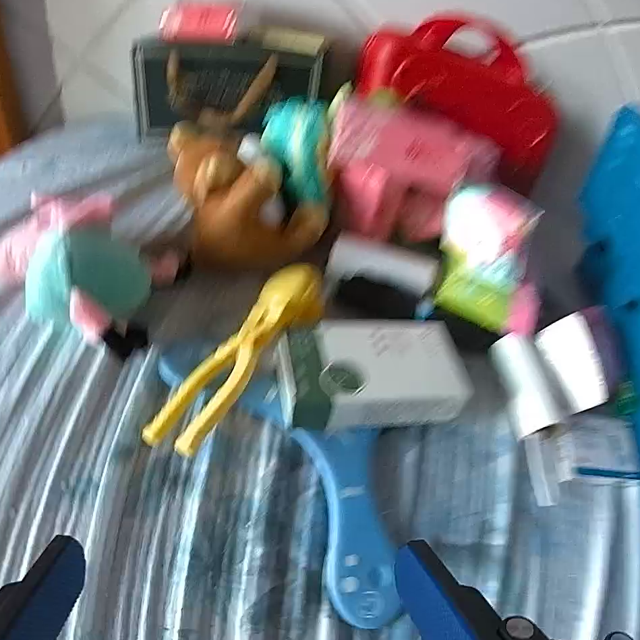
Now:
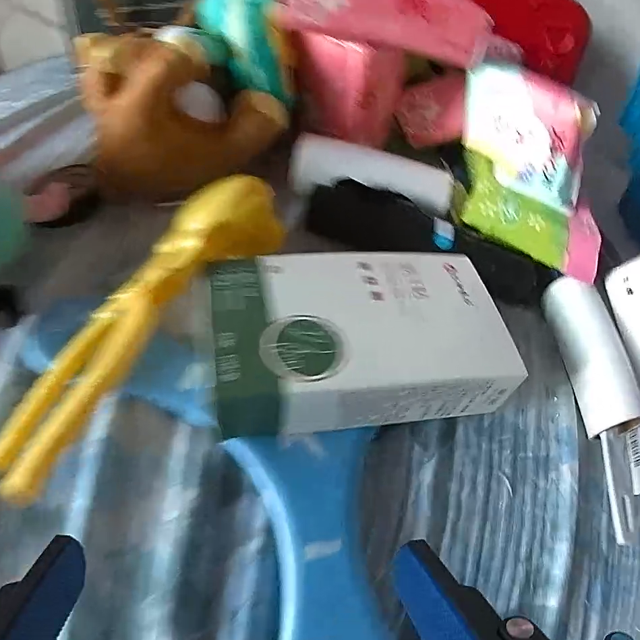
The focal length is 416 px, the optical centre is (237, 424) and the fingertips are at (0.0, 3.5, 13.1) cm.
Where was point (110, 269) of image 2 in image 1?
[206, 320]
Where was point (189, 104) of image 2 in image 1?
[267, 212]
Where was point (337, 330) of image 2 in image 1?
[362, 368]
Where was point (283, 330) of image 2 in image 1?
[332, 367]
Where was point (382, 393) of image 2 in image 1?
[385, 404]
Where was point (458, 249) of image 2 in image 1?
[435, 317]
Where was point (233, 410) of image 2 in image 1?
[305, 411]
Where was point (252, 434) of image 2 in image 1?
[309, 428]
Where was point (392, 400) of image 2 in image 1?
[390, 409]
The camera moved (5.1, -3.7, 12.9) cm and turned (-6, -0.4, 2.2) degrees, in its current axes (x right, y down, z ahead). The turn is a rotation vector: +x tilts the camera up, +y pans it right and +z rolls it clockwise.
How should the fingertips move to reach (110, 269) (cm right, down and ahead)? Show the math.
Match in image 1: (206, 320)
Lens distortion: too large to triangulate
Depth ≈ 23.3 cm
Right of the camera ≈ -7.8 cm
Down from the camera ≈ -9.5 cm
From the fingertips = (right, down, depth) − fingertips = (-7.8, -9.5, 23.3) − (0.0, 3.5, 13.1) = (-7.8, -13.0, 10.2) cm
Between the fingers? no
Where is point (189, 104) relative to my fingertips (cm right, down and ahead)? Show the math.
Match in image 1: (267, 212)
Lens distortion: too large to triangulate
Depth ≈ 19.7 cm
Right of the camera ≈ -3.0 cm
Down from the camera ≈ -19.6 cm
From the fingertips = (right, down, depth) − fingertips = (-3.0, -19.6, 19.7) − (0.0, 3.5, 13.1) = (-3.0, -23.1, 6.6) cm
Between the fingers? no
